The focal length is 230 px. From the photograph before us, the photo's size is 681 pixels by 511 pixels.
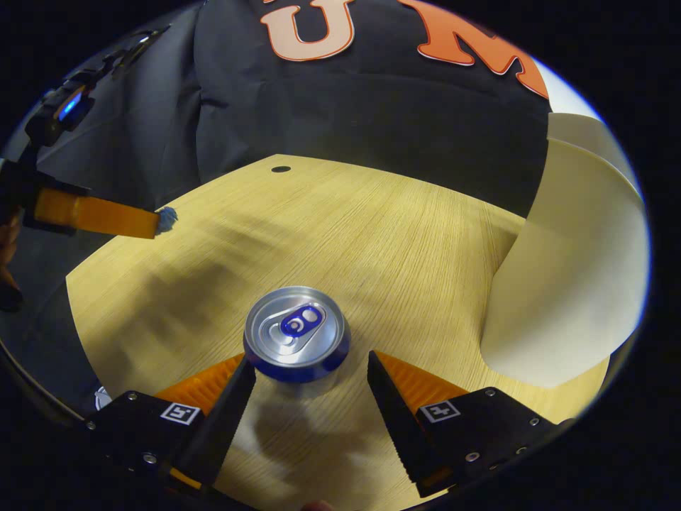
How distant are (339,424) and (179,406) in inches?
5.04

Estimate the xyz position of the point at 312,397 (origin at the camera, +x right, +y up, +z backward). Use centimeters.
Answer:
(-1.8, -13.0, -15.0)

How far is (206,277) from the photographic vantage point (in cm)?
25.0

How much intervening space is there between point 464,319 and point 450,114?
1.429 feet

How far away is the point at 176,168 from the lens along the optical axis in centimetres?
50.4

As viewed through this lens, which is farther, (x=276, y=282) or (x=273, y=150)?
(x=273, y=150)

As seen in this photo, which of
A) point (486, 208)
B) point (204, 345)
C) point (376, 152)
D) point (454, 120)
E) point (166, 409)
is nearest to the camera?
point (166, 409)

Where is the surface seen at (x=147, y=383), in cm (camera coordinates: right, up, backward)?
(-18.3, -14.5, -12.6)

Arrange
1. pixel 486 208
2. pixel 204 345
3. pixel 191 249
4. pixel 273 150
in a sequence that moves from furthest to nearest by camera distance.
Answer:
pixel 273 150 > pixel 486 208 > pixel 191 249 > pixel 204 345

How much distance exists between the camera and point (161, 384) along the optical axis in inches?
5.14

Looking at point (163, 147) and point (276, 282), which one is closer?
point (276, 282)

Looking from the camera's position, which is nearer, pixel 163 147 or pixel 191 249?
pixel 191 249

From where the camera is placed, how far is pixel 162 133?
40.9cm

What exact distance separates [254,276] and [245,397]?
0.573 feet

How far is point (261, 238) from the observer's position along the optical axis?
0.316m

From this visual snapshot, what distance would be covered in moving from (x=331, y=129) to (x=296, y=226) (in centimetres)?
38.4

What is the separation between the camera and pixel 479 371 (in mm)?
165

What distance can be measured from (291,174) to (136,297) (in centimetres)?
46.1

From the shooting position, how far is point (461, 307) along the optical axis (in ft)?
0.745

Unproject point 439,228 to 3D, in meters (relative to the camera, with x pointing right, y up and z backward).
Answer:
(0.164, 0.050, -0.349)

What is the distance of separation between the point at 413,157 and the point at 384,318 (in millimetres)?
450

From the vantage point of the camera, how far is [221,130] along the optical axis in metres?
0.529

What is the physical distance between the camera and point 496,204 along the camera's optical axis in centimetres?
43.0
